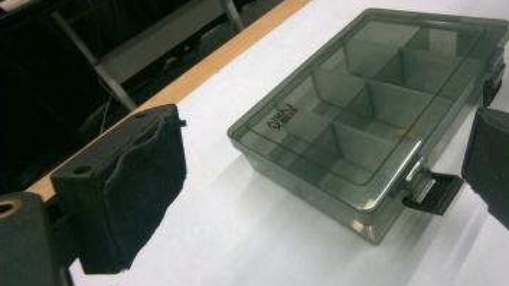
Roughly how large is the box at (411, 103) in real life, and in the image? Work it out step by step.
Actual size: about 20.7 cm
Edge pixels: (302, 199), (507, 20)
Apparent size = sqrt((507 - 302)^2 + (199 - 20)^2) = 272 px
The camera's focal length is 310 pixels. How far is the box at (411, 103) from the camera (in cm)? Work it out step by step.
Distance = focal length * actual size / apparent size = 310 * 20.7 / 272 = 23.6 cm
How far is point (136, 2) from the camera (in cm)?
167.9
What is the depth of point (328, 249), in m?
0.20
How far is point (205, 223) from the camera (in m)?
0.24
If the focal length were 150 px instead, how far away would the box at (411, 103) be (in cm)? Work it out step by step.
Distance = focal length * actual size / apparent size = 150 * 20.7 / 272 = 11.4 cm
